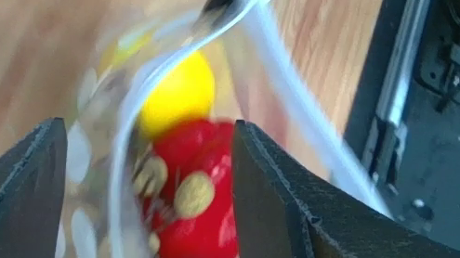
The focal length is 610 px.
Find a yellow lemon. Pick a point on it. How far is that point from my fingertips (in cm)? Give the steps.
Where the fingertips would meet: at (149, 140), depth ≈ 14.9 cm
Yellow lemon: at (178, 102), depth ≈ 34.6 cm
Ahead = object depth - fingertip depth = 34.6 - 14.9 = 19.7 cm
Right of the fingertips ≈ 1.6 cm
Down from the fingertips ≈ 0.3 cm
Total distance = √(ahead² + right² + down²) = √(19.7² + 1.6² + 0.3²) = 19.8 cm
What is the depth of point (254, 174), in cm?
12.2
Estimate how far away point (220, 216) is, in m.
0.325
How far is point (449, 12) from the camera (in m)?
0.570
